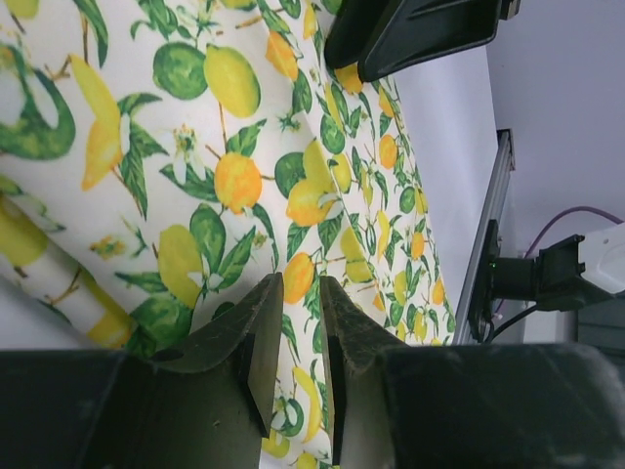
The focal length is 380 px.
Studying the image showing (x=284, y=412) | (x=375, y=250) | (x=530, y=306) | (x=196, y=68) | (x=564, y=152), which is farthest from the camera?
(x=564, y=152)

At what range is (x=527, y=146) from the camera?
0.715m

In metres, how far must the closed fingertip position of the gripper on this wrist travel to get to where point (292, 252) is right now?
0.035

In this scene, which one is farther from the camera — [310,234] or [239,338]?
[310,234]

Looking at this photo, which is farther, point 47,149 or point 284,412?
point 284,412

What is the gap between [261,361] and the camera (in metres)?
0.113

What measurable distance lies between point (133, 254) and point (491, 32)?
0.669ft

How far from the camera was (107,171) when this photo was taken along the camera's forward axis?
10.9 cm

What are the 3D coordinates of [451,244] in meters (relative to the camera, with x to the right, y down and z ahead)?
(0.155, 0.005, 0.434)

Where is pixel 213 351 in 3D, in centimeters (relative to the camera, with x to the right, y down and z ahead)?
(-2.2, 2.4, 8.1)

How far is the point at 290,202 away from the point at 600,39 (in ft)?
2.077

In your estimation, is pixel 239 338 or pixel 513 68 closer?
pixel 239 338

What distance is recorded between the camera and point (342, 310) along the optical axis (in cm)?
10.8

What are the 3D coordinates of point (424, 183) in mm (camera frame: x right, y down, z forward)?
(98, -51, 344)

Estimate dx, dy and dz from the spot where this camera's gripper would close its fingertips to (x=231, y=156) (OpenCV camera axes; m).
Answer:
(-0.027, -0.049, 0.001)

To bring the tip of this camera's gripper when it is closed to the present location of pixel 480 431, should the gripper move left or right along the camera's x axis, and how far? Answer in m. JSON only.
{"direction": "right", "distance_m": 0.019}

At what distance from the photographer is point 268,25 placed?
157 millimetres

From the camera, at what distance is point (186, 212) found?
133 millimetres

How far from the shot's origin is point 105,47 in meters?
0.108

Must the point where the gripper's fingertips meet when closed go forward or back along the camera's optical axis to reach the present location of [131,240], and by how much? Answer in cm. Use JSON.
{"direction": "back", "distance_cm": 3.5}

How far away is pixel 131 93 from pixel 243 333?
8.1 centimetres

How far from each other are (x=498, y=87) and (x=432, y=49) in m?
0.546

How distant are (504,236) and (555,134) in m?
0.204

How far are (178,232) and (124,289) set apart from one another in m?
0.026

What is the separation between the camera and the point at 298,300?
0.184 meters

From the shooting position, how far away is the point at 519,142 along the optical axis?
71.7cm

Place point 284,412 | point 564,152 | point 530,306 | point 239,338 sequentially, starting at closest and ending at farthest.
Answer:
point 239,338 < point 284,412 < point 530,306 < point 564,152
